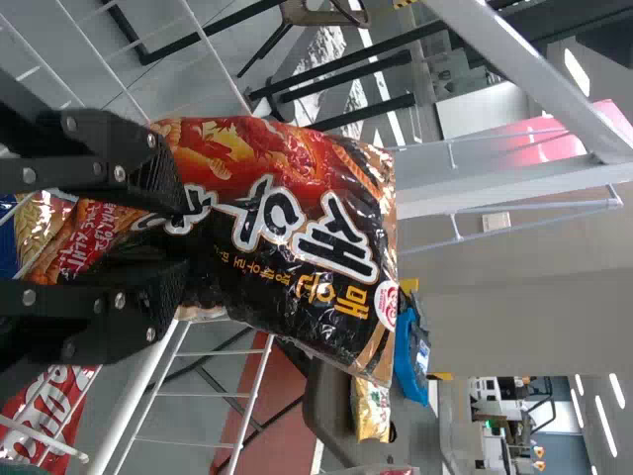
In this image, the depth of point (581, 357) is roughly 1723 mm.
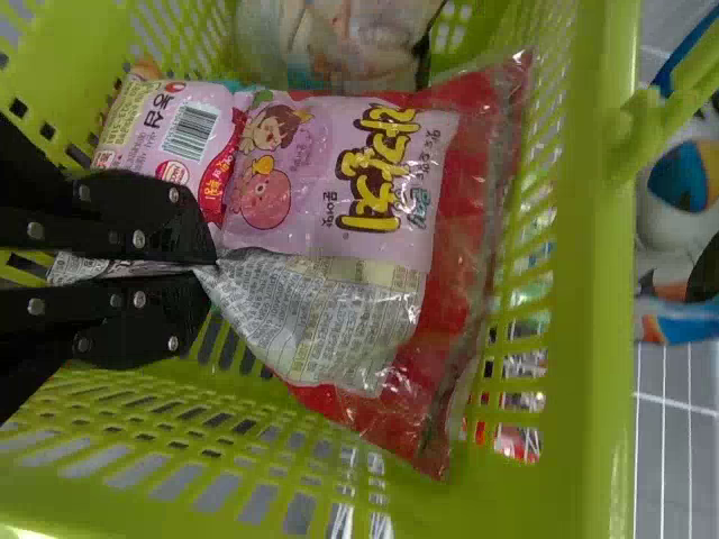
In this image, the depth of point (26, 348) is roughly 97 mm.
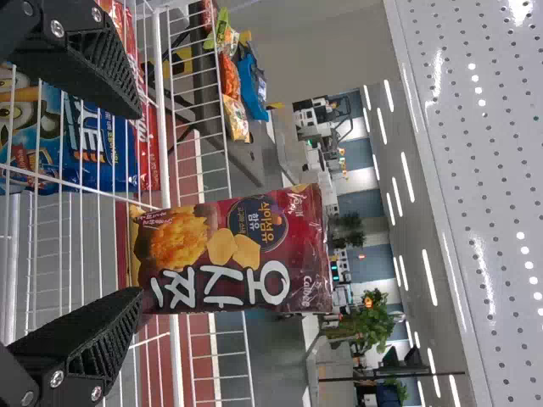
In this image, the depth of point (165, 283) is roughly 364 mm.
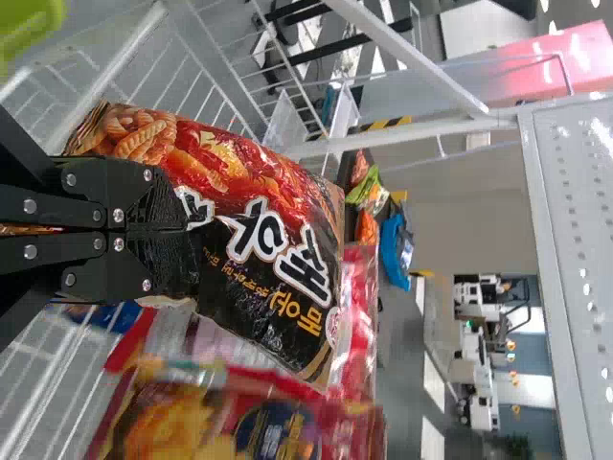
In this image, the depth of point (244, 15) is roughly 2201 mm.
